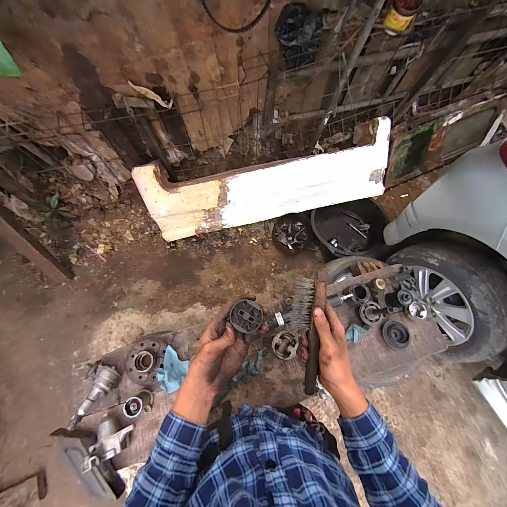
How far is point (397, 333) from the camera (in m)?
0.833
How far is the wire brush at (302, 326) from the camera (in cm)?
37.1
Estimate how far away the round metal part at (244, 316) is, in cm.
34.5
